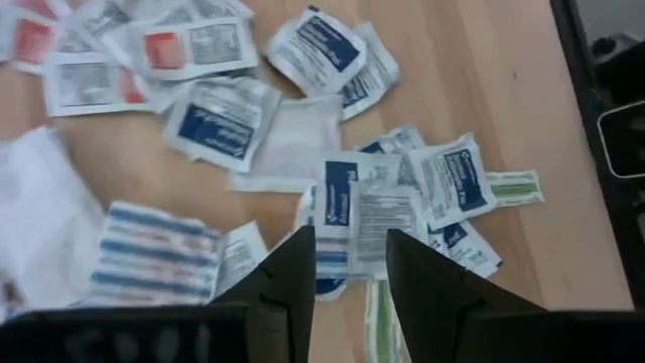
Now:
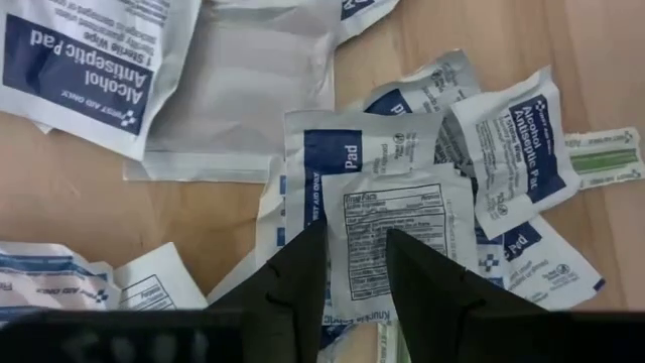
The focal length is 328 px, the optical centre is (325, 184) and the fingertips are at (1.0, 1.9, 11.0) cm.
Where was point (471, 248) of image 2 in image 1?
[425, 236]
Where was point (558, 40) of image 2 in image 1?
[482, 119]
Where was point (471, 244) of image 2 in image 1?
[425, 234]
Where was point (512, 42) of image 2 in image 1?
[450, 119]
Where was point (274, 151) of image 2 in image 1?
[308, 176]
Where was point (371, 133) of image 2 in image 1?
[362, 165]
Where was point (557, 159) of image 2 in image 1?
[481, 187]
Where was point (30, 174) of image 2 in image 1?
[182, 181]
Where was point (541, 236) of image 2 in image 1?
[467, 233]
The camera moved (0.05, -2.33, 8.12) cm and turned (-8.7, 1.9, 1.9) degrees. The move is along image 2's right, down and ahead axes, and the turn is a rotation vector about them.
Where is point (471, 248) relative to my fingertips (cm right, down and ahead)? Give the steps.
Same point in image 1: (425, 236)
Lens distortion: small
With the camera's turn undone = (425, 236) rotated by (8.7, -1.9, -1.9) degrees = (413, 182)
Disparity in y = 182 - 248 = -66 px
Pixels from centre = 182 - 184 = -2 px
Depth = (focal length * move down - pixels from centre * move ahead) / disparity = (328 * (-2.33) - (-2) * 8.12) / (-66) = (-764.24 - (-16.24)) / (-66) = -748 / (-66) = 11.3 cm
Right of the camera = (x - centre x) * depth / focal length = (471 - 325) * 11.3 / 328 = 5.0 cm
Down from the camera = (y - centre y) * depth / focal length = (248 - 184) * 11.3 / 328 = 2.2 cm
Offset = (right, down, depth) - fingertips = (5.0, 2.2, 11.3) - (1.0, 1.9, 11.0) = (4.0, 0.3, 0.3) cm
Between the fingers? maybe
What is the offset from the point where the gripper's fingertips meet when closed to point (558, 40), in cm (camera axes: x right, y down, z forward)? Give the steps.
Same point in image 1: (482, 119)
Lens distortion: small
With the camera's turn undone = (482, 119) rotated by (8.7, -1.9, -1.9) degrees = (472, 61)
Disparity in x = 472 - 558 = -86 px
Pixels from centre = 472 - 325 = 147 px
Depth = (focal length * move right - pixels from centre * move ahead) / disparity = (328 * 0.05 - 147 * 8.12) / (-86) = (16.4 - 1193.64) / (-86) = -1177.24 / (-86) = 13.7 cm
Right of the camera ~ 9.9 cm
Down from the camera ~ -6.1 cm
Offset = (right, down, depth) - fingertips = (9.9, -6.1, 13.7) - (1.0, 1.9, 11.0) = (8.9, -8.0, 2.7) cm
Between the fingers? no
